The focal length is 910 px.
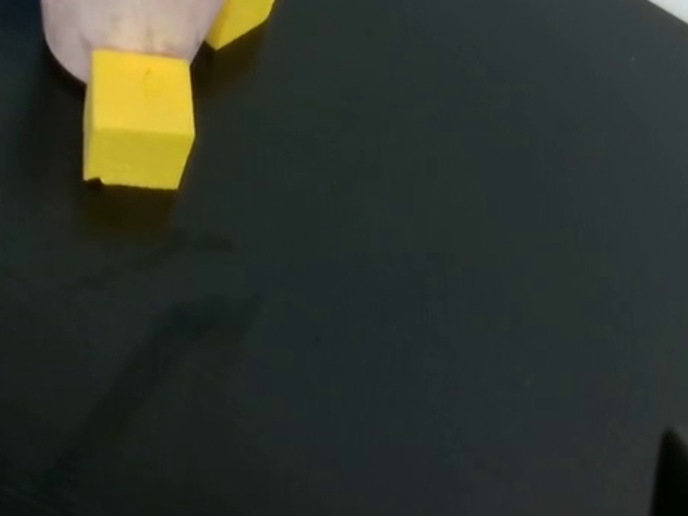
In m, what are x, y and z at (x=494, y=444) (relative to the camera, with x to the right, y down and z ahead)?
(0.058, 0.072, 0.352)

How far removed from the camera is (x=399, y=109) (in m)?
0.426

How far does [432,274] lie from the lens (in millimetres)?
382

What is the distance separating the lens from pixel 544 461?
1.168 feet

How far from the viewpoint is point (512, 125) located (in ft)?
1.469

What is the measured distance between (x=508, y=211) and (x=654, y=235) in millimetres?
81

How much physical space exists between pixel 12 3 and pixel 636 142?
30.8 centimetres

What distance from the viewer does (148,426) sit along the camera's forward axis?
12.07 inches

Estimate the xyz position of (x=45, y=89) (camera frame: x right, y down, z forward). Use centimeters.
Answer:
(-11.7, -6.6, 35.9)

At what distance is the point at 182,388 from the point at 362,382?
6.8 centimetres

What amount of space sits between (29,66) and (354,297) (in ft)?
0.518

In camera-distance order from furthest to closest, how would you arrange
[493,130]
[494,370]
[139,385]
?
[493,130] → [494,370] → [139,385]

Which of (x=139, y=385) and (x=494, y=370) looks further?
(x=494, y=370)

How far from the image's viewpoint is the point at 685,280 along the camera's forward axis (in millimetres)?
435

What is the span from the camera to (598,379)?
0.386 metres

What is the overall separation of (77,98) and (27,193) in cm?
5.0

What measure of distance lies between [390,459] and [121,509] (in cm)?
9.7

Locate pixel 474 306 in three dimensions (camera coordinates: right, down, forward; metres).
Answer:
(0.055, 0.020, 0.382)

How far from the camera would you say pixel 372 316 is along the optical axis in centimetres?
36.1

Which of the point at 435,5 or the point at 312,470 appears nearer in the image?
the point at 312,470

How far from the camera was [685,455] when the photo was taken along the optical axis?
0.342 feet

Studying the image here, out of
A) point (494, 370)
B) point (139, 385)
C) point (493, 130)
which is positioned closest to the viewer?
point (139, 385)

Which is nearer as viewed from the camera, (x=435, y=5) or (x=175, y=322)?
(x=175, y=322)
